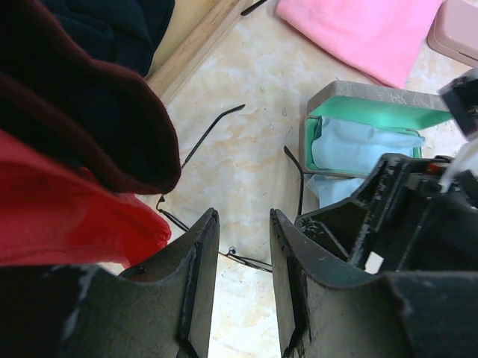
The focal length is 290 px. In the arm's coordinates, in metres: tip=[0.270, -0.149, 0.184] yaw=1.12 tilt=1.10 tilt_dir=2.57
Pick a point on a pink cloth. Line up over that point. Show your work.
Pink cloth: pixel (377, 36)
Spot straight below the gripper: (211, 230)
Gap right in the image ≈ 0.206 m
Gap up in the image ≈ 0.246 m
Image right, in the arm's axes = (cos(yaw), sin(yaw)) = (cos(1.12), sin(1.12)) = (0.436, 0.900)
Image up, in the arm's axes = (-sin(yaw), cos(yaw)) = (-0.900, 0.436)
Move = gap right × image right + gap up × image up = 0.206 × (0.436, 0.900) + 0.246 × (-0.900, 0.436) = (-0.132, 0.293) m
Goal = tip + move = (0.270, -0.149) + (-0.132, 0.293) = (0.138, 0.144) m
Length of the move = √((-0.132)² + 0.293²) = 0.321 m
Lined up already (within 0.02 m)? 0.321 ≥ 0.02, so no
